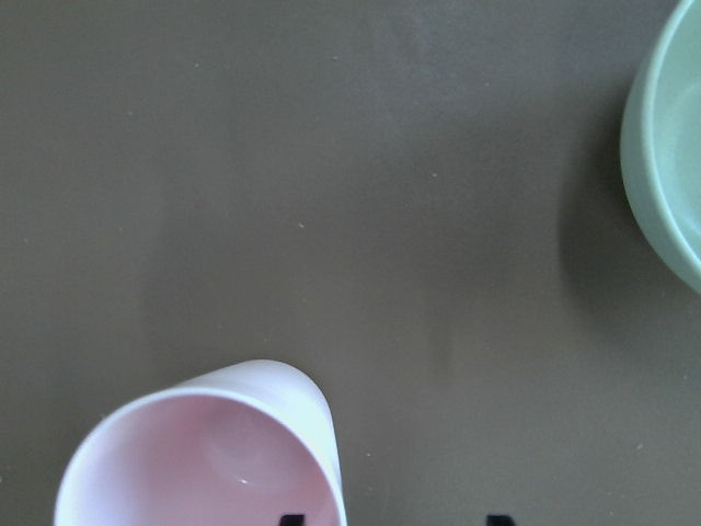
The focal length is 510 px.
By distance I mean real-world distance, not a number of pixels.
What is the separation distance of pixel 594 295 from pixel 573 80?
0.088m

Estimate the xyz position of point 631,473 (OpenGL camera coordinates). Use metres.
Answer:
(0.114, -0.087, -0.206)

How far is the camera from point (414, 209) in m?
0.210

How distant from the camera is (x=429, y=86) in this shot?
20.9 centimetres

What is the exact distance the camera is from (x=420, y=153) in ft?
0.687

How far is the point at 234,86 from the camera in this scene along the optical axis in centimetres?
21.3

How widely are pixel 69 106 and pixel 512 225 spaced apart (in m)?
0.194

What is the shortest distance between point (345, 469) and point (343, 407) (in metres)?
0.026

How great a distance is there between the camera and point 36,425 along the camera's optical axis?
0.218 m

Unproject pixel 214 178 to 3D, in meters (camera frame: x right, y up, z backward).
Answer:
(-0.058, 0.035, -0.214)

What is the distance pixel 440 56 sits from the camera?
0.209 meters

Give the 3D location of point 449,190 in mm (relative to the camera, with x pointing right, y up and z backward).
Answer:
(40, 29, -209)

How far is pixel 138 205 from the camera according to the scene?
8.48 inches

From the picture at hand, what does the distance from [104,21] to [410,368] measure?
0.196m

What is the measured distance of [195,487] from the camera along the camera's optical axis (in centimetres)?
19.6

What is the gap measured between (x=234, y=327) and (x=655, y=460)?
18.1 cm

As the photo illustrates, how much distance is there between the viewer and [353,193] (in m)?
0.211

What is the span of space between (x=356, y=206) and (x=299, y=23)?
8.0 cm
